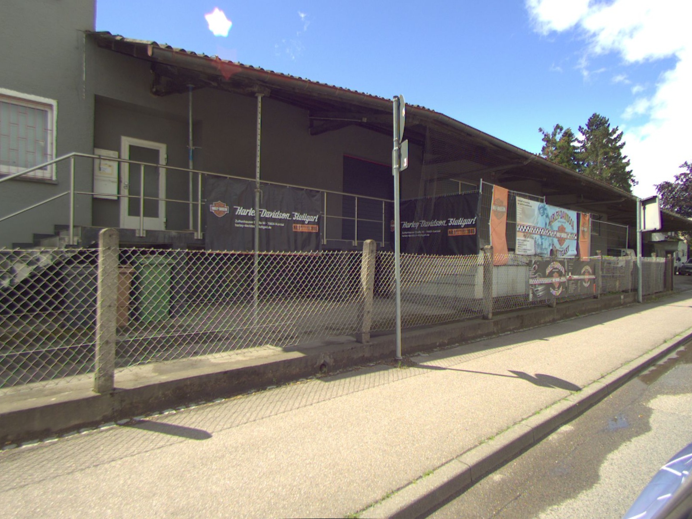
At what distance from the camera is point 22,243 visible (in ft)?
23.4

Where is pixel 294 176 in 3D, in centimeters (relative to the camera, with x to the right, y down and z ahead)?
(-134, -208, 1113)

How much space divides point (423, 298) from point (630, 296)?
747 centimetres

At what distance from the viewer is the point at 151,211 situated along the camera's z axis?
34.7 ft

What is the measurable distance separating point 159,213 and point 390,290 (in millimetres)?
5894

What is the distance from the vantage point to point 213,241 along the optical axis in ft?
25.5

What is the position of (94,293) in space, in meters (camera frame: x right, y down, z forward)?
(-3.81, 0.49, 6.37)

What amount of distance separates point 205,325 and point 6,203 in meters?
3.95

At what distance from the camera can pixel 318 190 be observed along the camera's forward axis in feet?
31.4

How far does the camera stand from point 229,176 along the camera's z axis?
8049 millimetres

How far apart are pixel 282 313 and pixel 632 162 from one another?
70.7 meters

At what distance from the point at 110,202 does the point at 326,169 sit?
18.3ft

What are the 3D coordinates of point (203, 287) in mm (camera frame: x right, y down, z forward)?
(-3235, 615, 9618)

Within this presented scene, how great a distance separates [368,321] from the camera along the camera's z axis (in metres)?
7.68

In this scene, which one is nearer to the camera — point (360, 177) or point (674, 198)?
point (360, 177)

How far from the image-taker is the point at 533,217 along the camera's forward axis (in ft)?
37.0

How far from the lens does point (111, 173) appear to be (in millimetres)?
8433

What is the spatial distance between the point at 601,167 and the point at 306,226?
219 ft

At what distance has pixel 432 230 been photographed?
33.6ft

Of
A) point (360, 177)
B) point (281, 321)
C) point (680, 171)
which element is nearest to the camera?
point (281, 321)

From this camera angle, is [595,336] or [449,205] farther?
[449,205]

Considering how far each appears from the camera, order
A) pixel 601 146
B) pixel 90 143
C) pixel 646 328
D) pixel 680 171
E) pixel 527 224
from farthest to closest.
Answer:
pixel 680 171 → pixel 601 146 → pixel 527 224 → pixel 646 328 → pixel 90 143

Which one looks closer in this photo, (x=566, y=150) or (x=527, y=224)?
(x=527, y=224)
